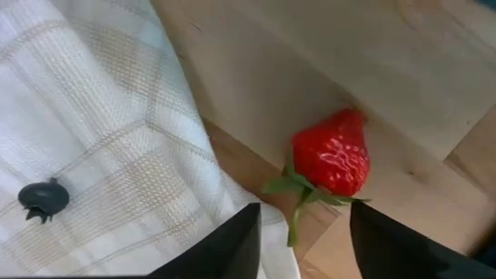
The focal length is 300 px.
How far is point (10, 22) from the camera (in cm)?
9.4
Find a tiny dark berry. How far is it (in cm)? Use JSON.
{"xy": [41, 197], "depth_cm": 10.8}
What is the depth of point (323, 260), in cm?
14.2
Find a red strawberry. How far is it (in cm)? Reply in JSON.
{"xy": [331, 155], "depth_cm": 9.8}
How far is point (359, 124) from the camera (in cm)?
11.4
